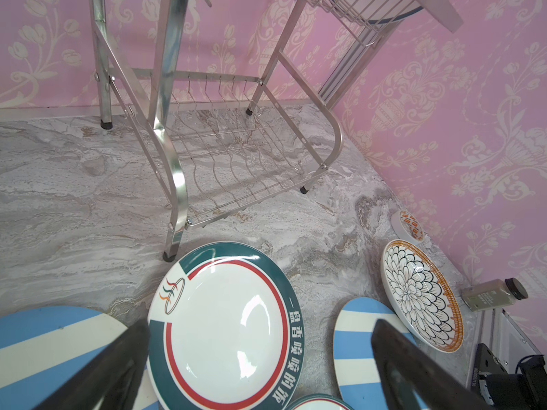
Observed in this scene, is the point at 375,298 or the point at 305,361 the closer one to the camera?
the point at 305,361

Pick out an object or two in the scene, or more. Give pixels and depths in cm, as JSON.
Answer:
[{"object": "green-rimmed plate", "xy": [226, 327], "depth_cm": 29.6}]

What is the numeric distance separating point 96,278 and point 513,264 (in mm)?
927

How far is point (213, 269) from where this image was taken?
31.6 cm

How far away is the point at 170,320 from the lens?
261 mm

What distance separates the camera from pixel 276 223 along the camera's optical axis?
430 millimetres

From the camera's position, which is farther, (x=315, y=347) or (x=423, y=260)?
(x=423, y=260)

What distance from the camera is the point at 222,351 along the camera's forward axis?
0.280 m

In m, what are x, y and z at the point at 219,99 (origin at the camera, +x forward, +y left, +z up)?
(0.526, 0.127, 0.228)

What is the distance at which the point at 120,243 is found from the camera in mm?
282

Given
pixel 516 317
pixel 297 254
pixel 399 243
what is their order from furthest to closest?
pixel 516 317 → pixel 399 243 → pixel 297 254

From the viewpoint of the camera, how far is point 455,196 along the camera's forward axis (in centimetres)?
68.6

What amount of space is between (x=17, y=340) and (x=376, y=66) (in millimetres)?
912

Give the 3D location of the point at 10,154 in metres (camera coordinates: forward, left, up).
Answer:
(0.267, 0.329, 0.059)

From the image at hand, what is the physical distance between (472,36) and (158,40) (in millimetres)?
743

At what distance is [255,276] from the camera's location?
1.124 ft

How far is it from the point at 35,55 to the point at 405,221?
0.804 meters

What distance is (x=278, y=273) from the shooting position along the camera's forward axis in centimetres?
35.3
